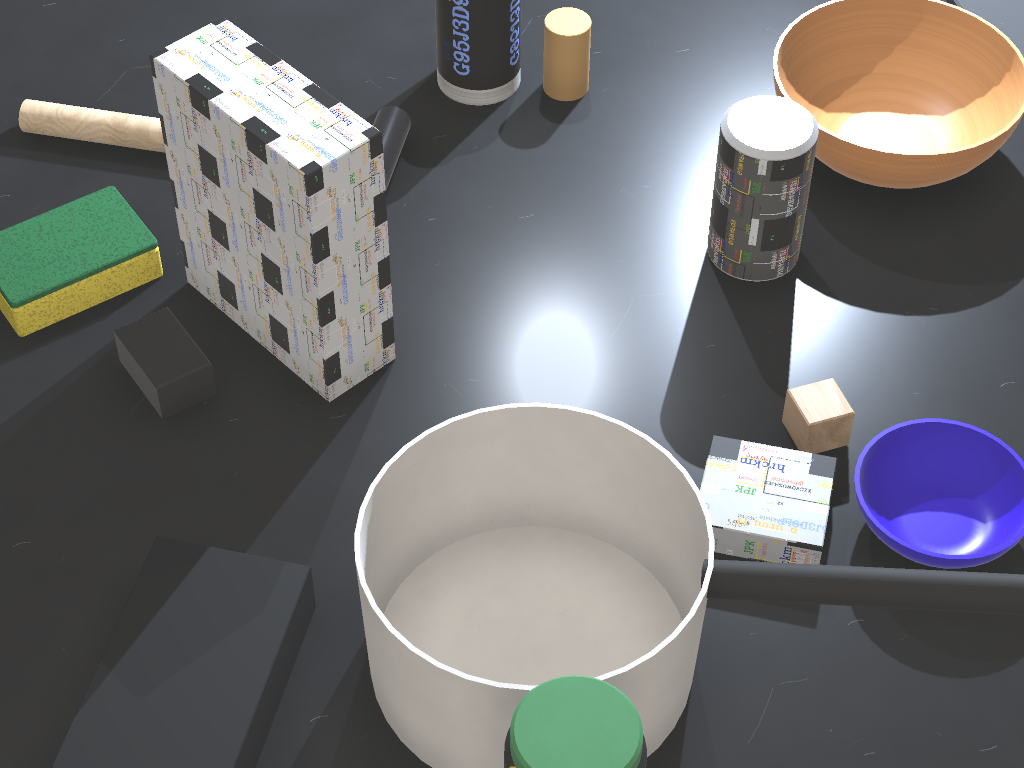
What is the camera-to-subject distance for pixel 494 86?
1477mm

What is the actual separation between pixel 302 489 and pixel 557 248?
0.919 feet

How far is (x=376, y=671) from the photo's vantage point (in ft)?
3.573

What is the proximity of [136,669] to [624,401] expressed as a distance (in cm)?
38.0

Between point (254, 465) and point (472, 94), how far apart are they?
15.34 inches

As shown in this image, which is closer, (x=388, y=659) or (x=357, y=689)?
(x=388, y=659)

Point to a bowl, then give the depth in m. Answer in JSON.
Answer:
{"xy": [942, 492], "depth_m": 1.226}

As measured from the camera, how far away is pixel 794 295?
1350mm

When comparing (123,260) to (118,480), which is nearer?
(118,480)

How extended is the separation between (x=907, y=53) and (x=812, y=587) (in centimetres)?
60.1

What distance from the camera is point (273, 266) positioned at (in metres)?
1.232

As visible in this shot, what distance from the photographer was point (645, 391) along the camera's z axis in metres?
1.289

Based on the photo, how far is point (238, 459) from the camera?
1247 mm

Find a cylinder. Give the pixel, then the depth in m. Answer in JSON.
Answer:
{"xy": [566, 53], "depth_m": 1.457}

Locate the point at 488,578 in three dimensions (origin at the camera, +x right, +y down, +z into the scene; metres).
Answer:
(-0.014, 0.120, 1.179)

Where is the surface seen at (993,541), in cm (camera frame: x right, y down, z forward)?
(30.1, 9.8, 119.4)

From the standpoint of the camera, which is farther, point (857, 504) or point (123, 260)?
point (123, 260)

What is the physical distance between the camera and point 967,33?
1.459m

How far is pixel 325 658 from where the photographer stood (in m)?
1.144
